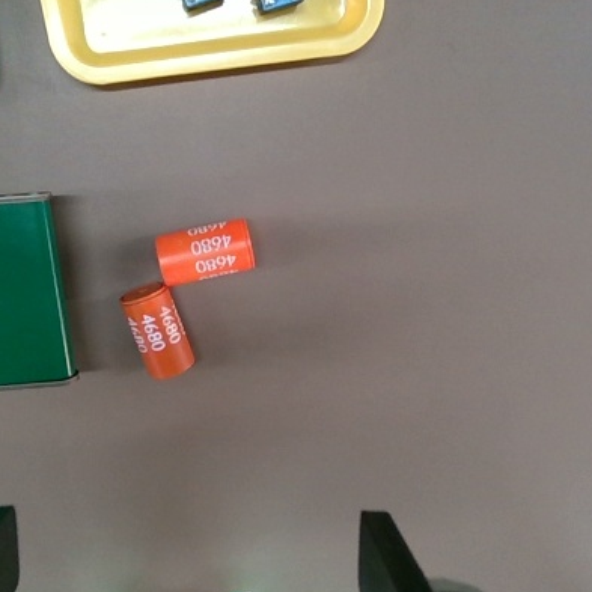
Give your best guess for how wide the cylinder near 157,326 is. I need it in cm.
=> 4.4 centimeters
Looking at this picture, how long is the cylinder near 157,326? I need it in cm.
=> 8.6 centimeters
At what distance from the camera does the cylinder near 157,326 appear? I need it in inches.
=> 20.3 inches
